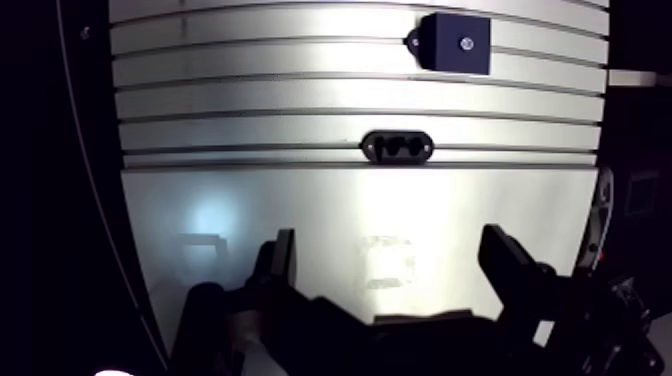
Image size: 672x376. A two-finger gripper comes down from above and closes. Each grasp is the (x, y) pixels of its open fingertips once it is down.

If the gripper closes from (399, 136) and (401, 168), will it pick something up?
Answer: Yes

